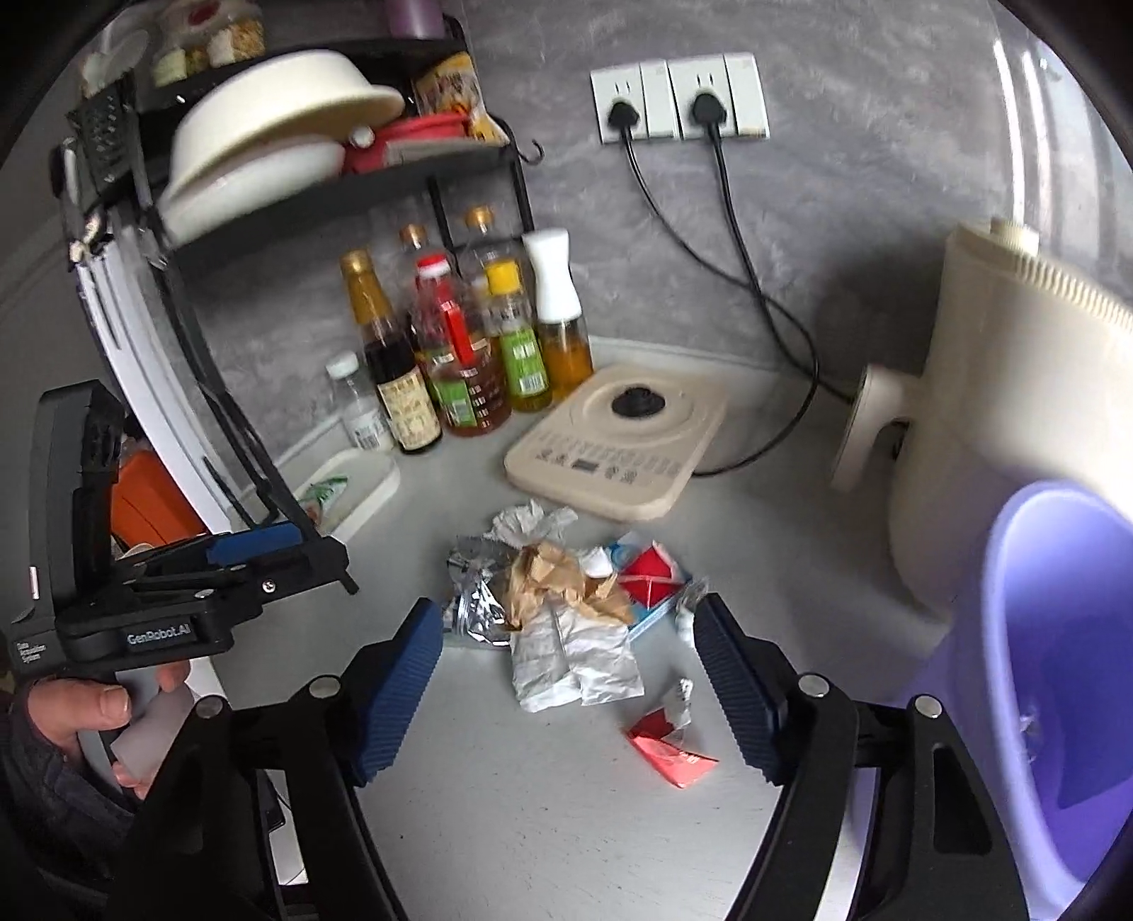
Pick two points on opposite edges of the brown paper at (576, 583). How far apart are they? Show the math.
Physical size: about 6.3 cm
Edge pixels: (508, 586), (616, 582)
Apparent size = sqrt((616 - 508)^2 + (586 - 582)^2) = 108 px
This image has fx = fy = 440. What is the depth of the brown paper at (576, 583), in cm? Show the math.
Distance = focal length * physical size / apparent size = 440 * 6.3 / 108 = 25.7 cm
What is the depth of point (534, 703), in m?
0.244
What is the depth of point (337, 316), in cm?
46.4
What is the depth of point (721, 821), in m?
0.176
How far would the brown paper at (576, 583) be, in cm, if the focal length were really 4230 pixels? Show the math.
Distance = focal length * physical size / apparent size = 4230 * 6.3 / 108 = 246.8 cm
